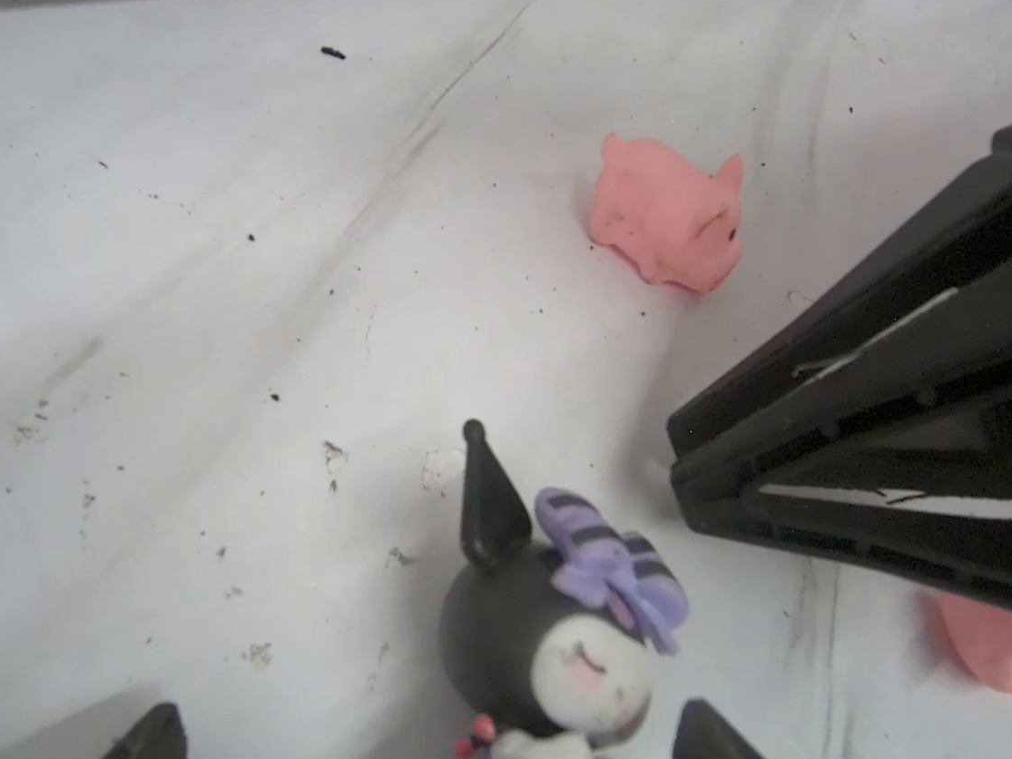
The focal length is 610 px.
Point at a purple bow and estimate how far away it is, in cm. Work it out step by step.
Location: (614, 573)
Edge pixels: (539, 524), (686, 618)
Size in pixels = √((686 - 539)² + (618 - 524)²) = 174 px
Physical size ≈ 2.6 cm
Depth = focal length · physical size / size in pixels = 610 · 2.6 / 174 = 9.1 cm
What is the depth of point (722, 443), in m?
0.12
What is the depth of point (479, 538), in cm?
9.8
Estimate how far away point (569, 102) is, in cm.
21.6
